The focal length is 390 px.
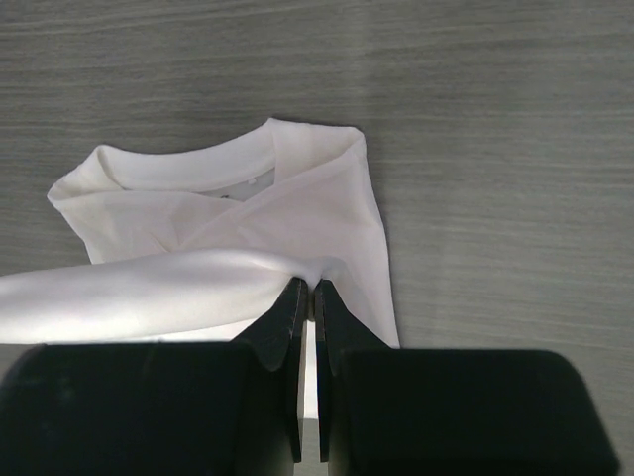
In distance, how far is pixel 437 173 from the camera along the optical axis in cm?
23.8

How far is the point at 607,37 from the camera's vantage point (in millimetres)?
193

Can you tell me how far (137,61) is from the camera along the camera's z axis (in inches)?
10.41

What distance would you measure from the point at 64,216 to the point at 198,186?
0.428 feet

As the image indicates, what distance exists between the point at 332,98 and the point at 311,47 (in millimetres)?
32

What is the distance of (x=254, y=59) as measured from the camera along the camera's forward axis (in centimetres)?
24.3

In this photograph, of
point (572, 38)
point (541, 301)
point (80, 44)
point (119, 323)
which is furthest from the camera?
point (80, 44)

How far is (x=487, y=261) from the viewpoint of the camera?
250 mm

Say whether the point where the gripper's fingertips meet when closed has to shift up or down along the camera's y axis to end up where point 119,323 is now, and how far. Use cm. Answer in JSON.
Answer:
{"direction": "down", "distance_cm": 2.1}

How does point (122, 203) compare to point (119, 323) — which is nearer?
point (119, 323)

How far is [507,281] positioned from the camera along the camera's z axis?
25.2cm

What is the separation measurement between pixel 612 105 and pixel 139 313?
0.844ft

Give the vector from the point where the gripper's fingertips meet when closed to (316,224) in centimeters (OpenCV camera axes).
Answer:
(0.1, -2.7, 11.4)

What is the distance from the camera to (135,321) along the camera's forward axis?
0.171m

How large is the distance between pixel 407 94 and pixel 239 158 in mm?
118

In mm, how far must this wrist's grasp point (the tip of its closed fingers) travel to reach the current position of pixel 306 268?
6

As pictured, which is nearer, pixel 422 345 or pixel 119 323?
pixel 119 323

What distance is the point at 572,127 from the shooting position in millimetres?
211

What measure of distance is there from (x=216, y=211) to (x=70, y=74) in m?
0.147

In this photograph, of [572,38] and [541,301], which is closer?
[572,38]

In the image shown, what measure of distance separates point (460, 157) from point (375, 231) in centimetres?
6.9

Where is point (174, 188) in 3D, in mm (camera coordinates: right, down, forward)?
(-107, -36, 289)

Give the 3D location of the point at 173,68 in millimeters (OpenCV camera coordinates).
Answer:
(-97, -113, 259)

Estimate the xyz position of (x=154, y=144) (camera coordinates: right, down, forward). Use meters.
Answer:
(-0.121, -0.069, 0.284)

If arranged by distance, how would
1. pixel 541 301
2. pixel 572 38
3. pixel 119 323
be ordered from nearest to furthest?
pixel 119 323 → pixel 572 38 → pixel 541 301

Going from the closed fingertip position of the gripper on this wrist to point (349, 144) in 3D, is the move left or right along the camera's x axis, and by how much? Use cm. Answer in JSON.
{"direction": "right", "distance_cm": 2.2}

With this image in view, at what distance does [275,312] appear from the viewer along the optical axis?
10.1 cm
